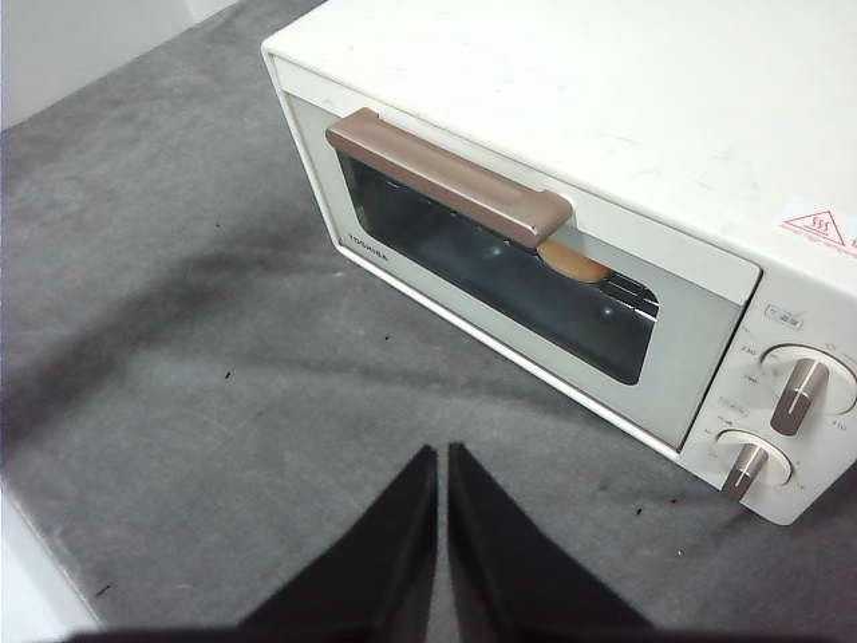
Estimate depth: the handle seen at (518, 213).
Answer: About 26.4 cm
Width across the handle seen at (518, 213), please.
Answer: About 2.5 cm
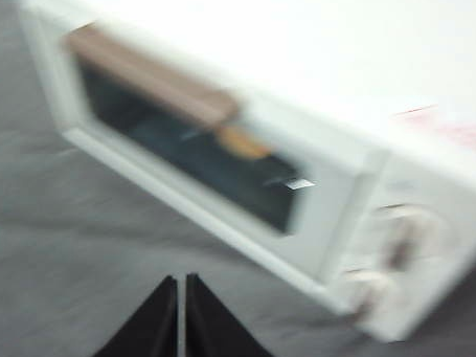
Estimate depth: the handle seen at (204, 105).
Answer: About 27.3 cm
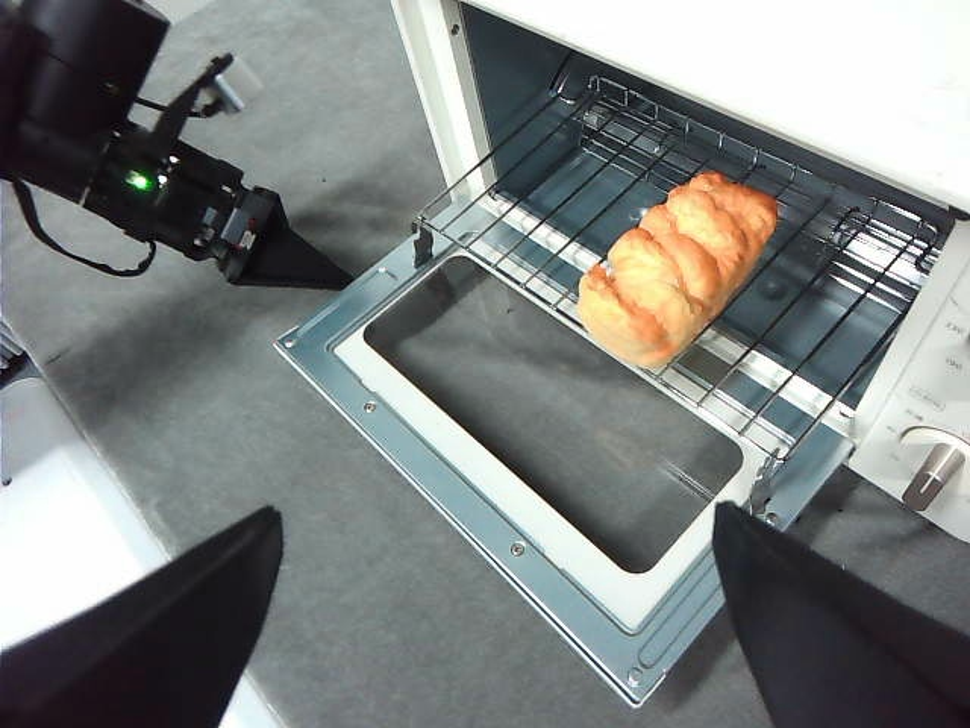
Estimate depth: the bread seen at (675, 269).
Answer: About 31.5 cm
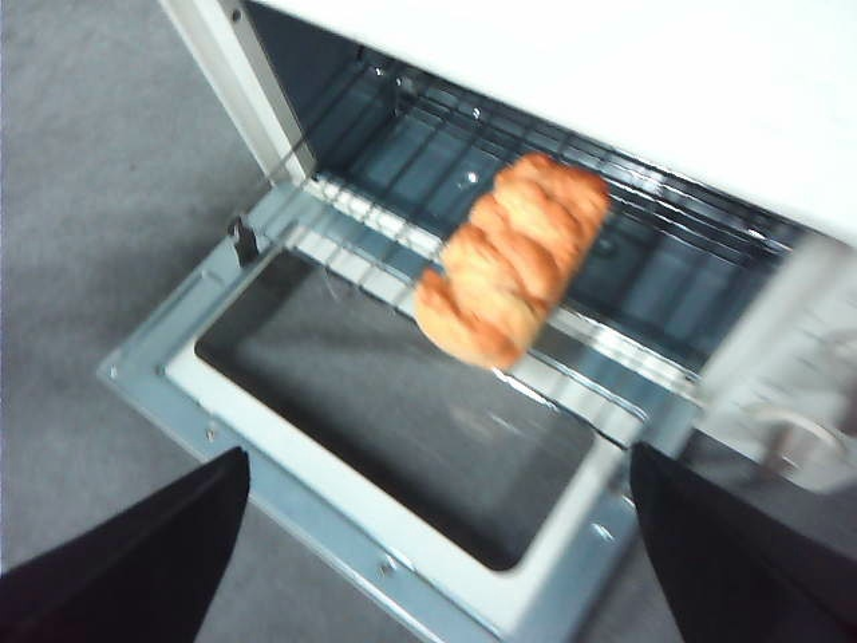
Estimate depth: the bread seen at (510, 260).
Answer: About 26.1 cm
